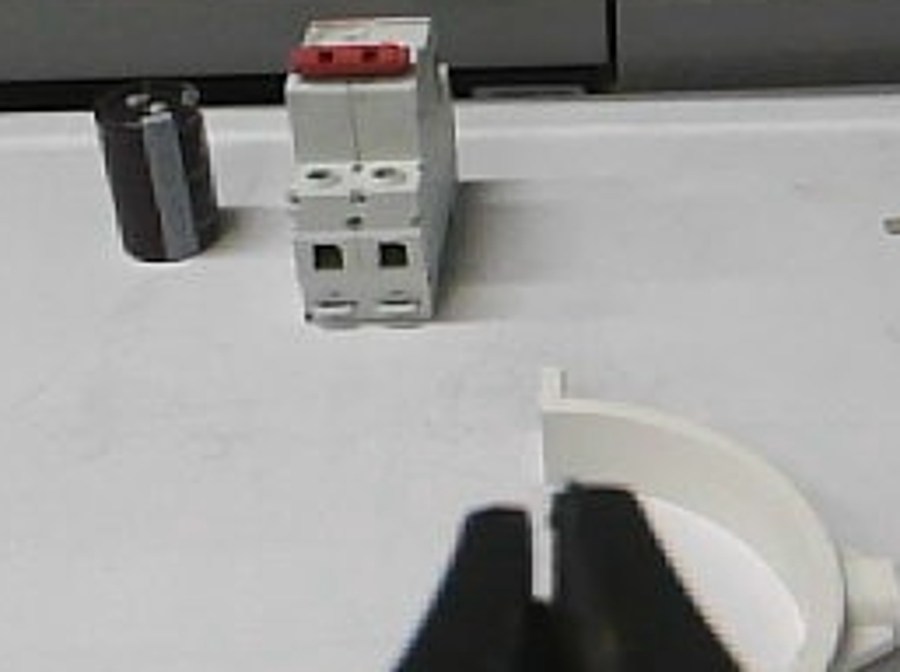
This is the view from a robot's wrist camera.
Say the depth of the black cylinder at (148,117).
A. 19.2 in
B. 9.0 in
A
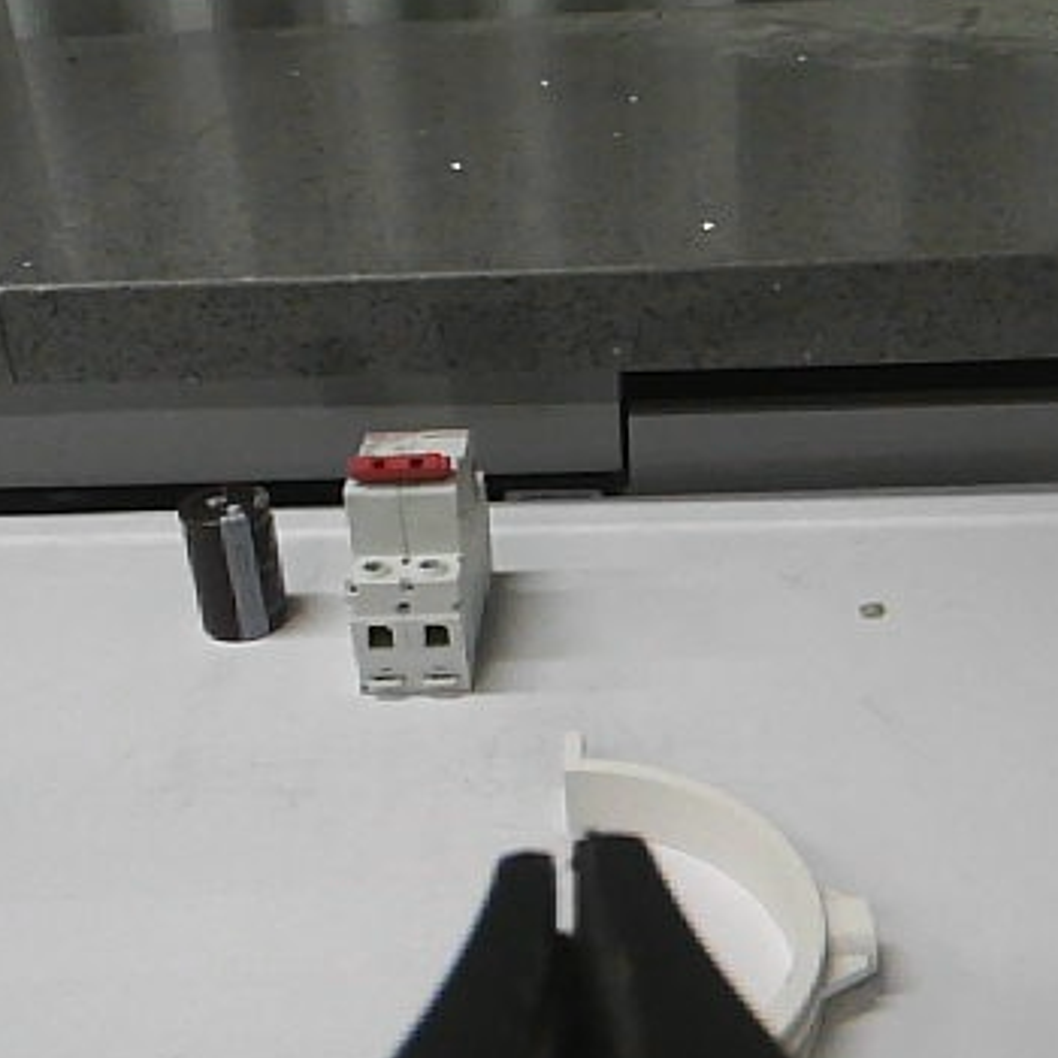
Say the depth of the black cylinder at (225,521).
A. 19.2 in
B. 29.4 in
A
